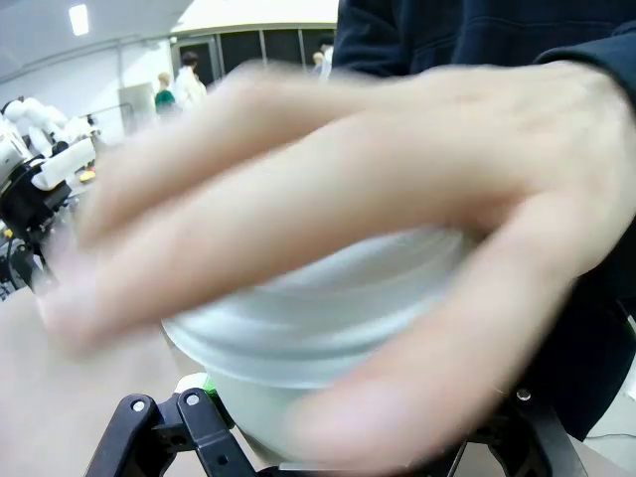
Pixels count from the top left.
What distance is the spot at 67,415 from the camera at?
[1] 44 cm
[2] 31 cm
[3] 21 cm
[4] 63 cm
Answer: 2
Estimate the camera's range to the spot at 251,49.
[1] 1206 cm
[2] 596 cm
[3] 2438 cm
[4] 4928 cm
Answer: 2
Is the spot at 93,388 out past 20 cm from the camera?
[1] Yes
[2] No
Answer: 1
